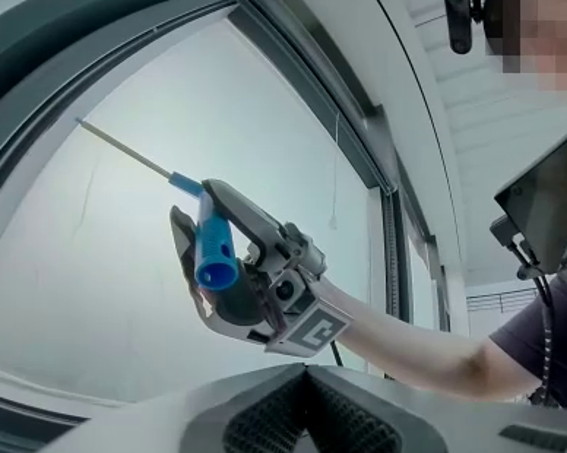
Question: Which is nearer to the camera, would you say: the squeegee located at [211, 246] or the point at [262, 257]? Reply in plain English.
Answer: The squeegee located at [211, 246].

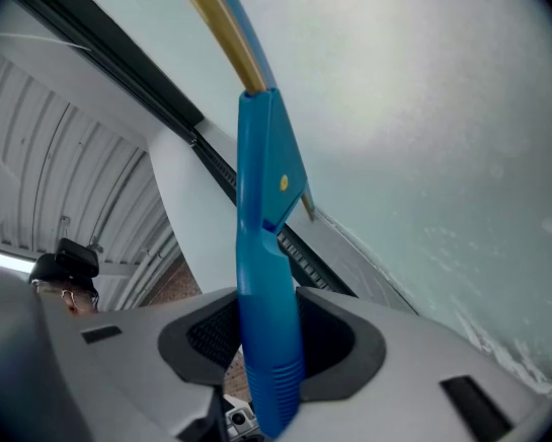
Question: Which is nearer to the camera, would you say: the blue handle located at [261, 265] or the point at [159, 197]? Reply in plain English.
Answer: The blue handle located at [261, 265].

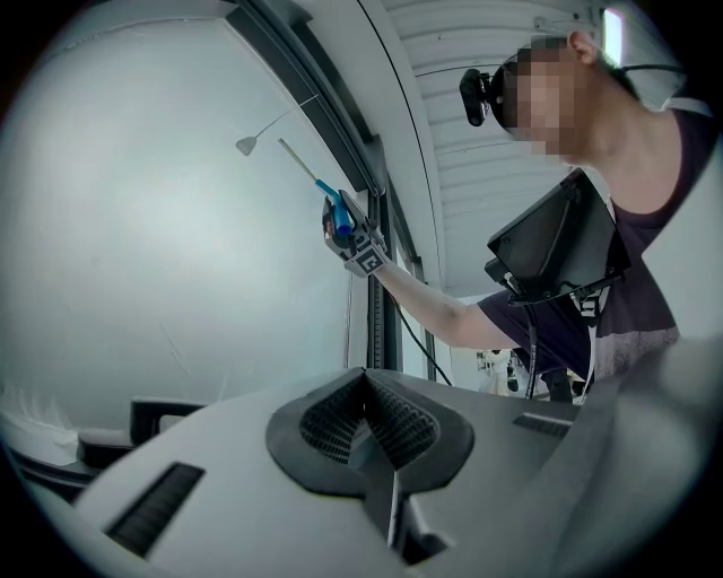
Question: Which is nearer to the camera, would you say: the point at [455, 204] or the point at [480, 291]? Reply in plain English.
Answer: The point at [455, 204].

